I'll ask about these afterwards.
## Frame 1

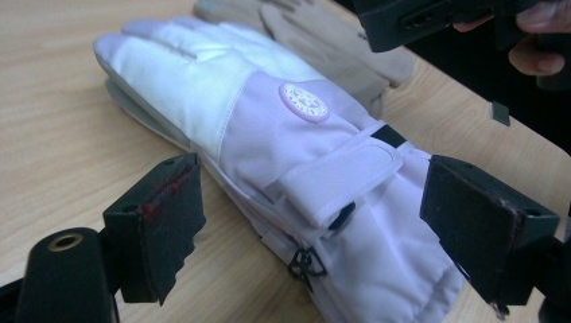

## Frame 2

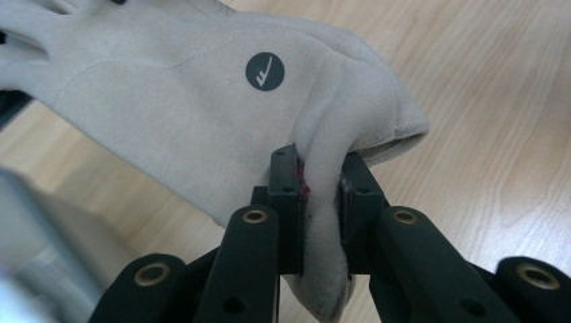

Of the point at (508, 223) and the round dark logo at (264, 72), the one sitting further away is the point at (508, 223).
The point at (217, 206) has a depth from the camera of one hundred three millimetres.
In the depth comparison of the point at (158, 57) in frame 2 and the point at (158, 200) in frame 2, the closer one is the point at (158, 57) in frame 2.
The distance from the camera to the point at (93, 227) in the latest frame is two hundred twenty-five millimetres.
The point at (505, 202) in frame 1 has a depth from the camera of sixty-seven millimetres.
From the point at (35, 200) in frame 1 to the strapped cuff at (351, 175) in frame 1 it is one hundred seventy-three millimetres.
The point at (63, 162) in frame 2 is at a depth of two hundred ninety-eight millimetres.
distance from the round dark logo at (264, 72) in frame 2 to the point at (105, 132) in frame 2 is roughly sixty-one millimetres
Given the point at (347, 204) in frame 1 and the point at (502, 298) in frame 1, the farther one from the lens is the point at (347, 204) in frame 1.
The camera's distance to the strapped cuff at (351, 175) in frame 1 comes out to one hundred twenty-four millimetres.
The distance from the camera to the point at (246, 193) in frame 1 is one hundred forty-six millimetres.
